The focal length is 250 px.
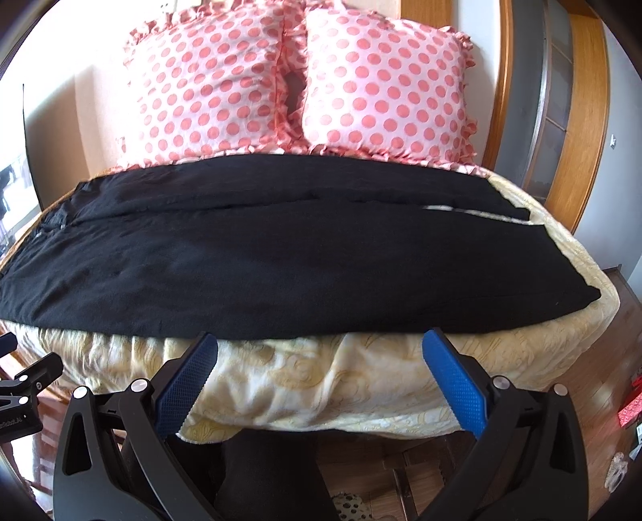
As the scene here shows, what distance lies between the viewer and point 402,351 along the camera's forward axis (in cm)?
13.5

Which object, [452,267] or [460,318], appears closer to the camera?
[460,318]

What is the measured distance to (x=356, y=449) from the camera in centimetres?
58.6

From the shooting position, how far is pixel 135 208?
255mm

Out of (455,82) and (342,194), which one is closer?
(342,194)

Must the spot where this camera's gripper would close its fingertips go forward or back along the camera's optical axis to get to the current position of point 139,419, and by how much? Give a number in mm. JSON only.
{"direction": "back", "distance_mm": 84}

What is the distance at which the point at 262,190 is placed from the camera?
27.4 centimetres

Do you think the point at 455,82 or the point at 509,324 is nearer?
the point at 509,324

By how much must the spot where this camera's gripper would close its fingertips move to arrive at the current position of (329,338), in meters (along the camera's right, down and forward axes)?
(0.004, 0.008, 0.009)

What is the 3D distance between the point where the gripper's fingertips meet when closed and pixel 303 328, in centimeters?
1.3

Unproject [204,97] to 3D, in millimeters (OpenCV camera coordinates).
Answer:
(-248, -350, 398)

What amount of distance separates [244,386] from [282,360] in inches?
1.02

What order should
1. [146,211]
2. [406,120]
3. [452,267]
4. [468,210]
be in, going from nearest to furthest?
[452,267]
[146,211]
[468,210]
[406,120]

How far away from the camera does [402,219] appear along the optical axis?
0.24 m

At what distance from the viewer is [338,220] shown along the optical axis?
23.9 centimetres

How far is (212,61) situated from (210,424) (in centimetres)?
61.2

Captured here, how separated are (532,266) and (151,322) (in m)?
0.35

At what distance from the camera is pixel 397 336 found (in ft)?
0.46

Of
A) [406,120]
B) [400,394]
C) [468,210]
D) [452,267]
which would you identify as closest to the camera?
[400,394]

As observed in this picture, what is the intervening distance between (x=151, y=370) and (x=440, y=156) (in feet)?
1.92

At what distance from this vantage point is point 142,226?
235 millimetres

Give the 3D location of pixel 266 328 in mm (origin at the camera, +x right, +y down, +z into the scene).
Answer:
(-31, 38, 136)

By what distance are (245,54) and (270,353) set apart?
22.35 inches

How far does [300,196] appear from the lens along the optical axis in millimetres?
273

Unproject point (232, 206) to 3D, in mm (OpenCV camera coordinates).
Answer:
(-101, -63, 267)

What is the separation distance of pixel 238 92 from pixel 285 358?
0.52 m

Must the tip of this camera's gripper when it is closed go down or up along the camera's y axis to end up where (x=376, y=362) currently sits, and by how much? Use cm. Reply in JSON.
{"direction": "down", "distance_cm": 2.1}
